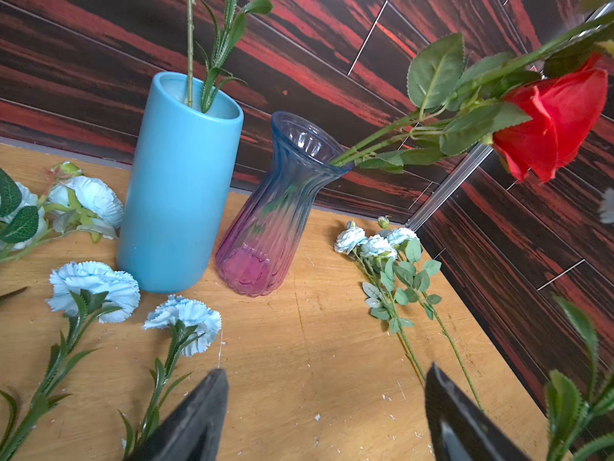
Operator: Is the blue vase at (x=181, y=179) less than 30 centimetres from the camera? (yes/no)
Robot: yes
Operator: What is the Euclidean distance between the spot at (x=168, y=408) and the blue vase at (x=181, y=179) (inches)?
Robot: roughly 7.9 inches
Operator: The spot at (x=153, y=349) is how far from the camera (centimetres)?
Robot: roughly 27.3 centimetres
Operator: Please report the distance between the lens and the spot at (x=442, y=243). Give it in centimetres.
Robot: roughly 78.3 centimetres
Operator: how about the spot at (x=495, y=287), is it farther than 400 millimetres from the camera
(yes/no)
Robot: yes
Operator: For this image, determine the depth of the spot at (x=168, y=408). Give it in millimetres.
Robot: roughly 247 millimetres
